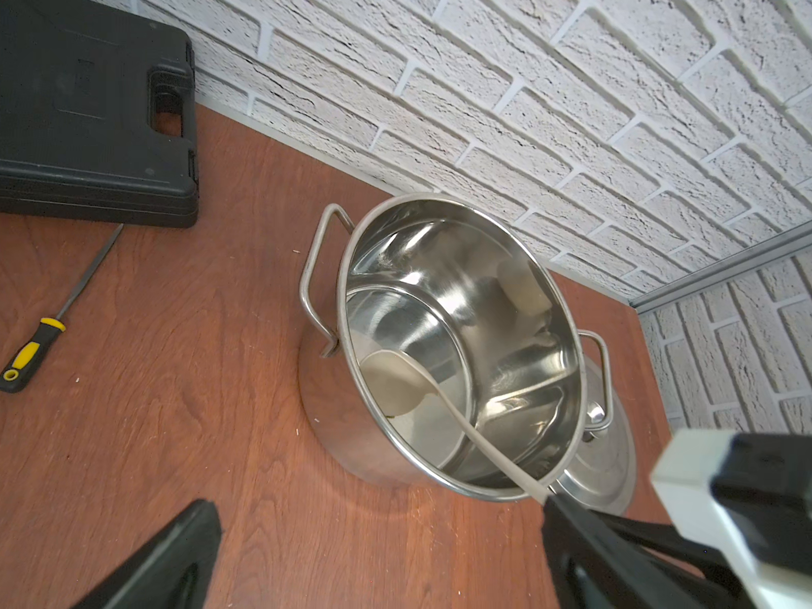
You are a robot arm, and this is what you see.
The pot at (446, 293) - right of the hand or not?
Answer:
Yes.
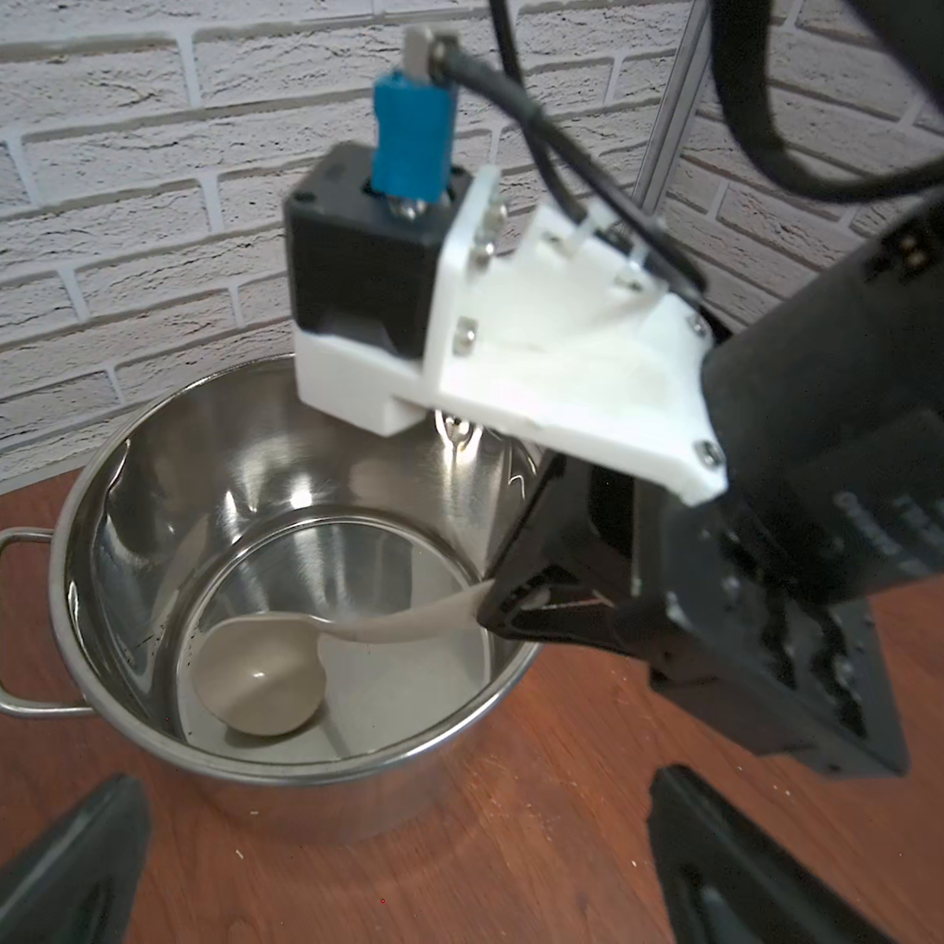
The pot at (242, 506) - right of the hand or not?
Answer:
No.
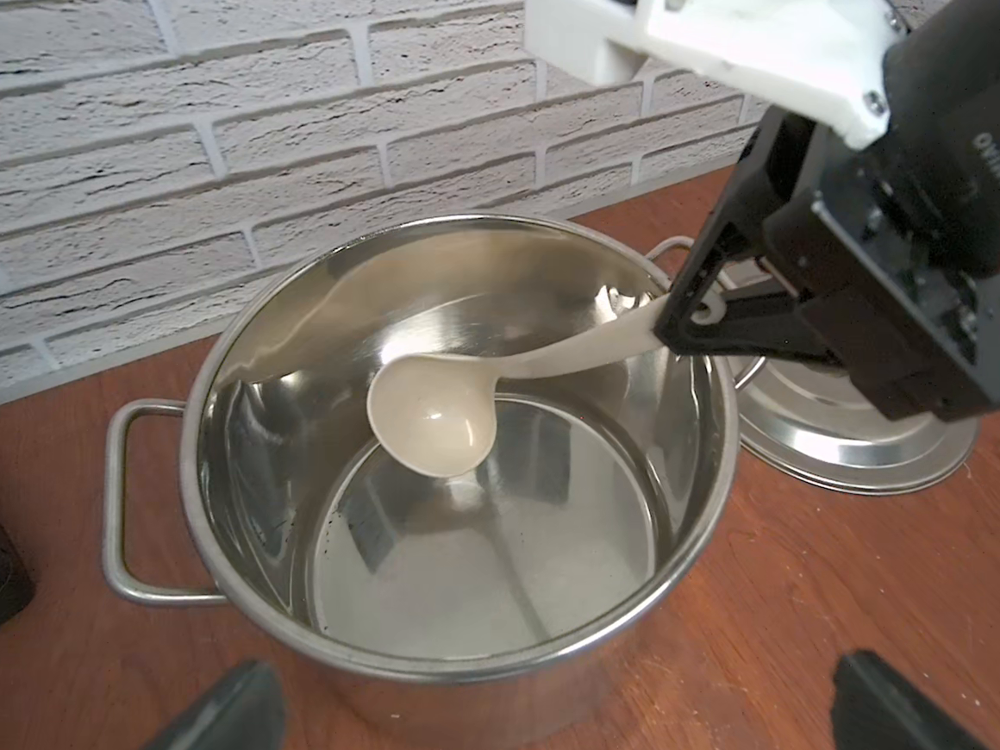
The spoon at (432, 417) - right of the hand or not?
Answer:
No.
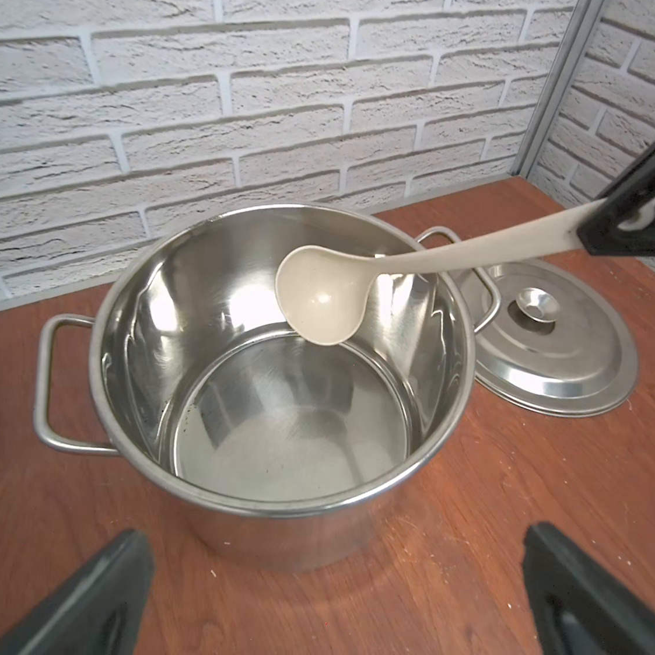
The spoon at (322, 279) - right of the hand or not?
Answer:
No.
